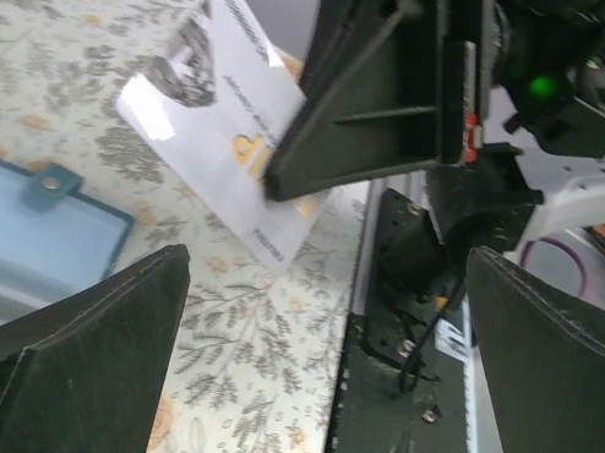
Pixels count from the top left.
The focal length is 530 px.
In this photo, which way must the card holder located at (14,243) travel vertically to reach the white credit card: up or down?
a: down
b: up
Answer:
b
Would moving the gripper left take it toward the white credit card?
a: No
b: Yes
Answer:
b
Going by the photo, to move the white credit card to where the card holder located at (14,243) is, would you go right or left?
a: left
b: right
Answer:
a
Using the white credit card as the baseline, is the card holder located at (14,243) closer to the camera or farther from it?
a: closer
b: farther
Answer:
b
